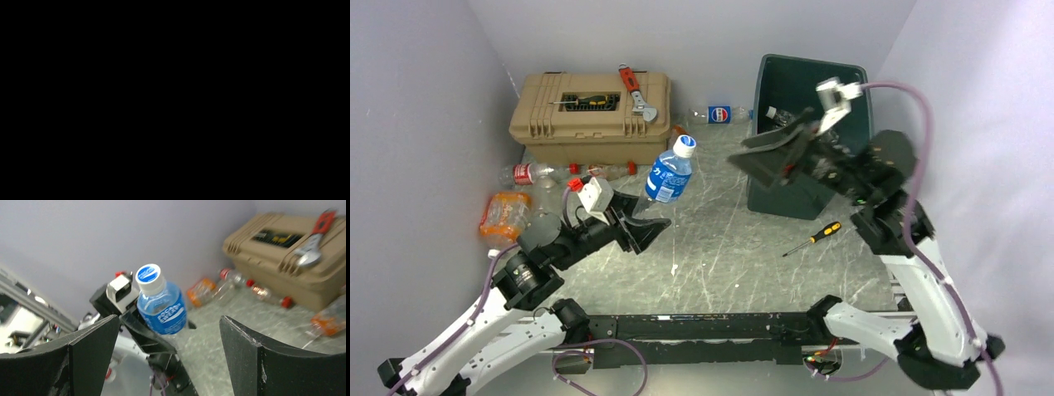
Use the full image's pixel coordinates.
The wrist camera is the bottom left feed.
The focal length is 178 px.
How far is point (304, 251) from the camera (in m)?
0.470
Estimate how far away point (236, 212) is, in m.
0.838
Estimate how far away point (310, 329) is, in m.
0.556
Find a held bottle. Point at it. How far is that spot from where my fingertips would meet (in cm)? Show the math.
Where the fingertips would meet: pixel (169, 319), depth ~ 14.9 cm
Held bottle: pixel (161, 304), depth ~ 22.4 cm
Ahead = object depth - fingertip depth = 22.4 - 14.9 = 7.5 cm
Right of the fingertips ~ -1.3 cm
Down from the fingertips ~ -1.0 cm
Distance = sqrt(ahead**2 + right**2 + down**2) = sqrt(7.5**2 + (-1.3)**2 + (-1.0)**2) = 7.7 cm
